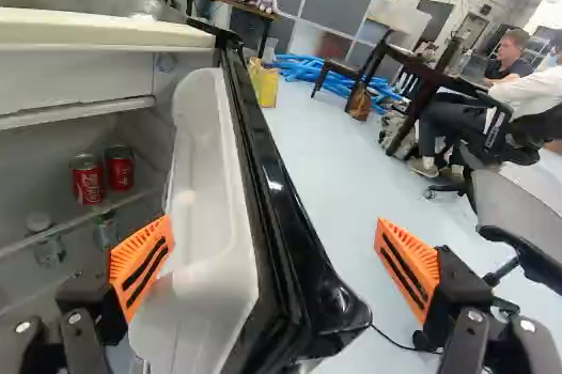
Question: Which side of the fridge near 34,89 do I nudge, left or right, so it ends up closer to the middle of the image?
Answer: left

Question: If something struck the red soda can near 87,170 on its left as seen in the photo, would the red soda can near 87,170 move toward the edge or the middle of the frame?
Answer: the middle

